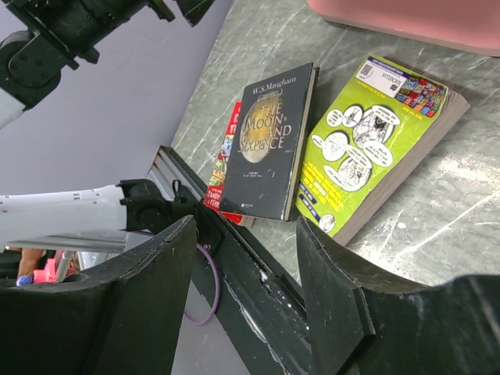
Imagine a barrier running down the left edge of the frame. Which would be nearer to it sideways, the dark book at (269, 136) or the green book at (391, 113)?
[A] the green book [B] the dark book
B
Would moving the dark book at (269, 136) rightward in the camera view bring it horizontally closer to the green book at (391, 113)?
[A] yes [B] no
A
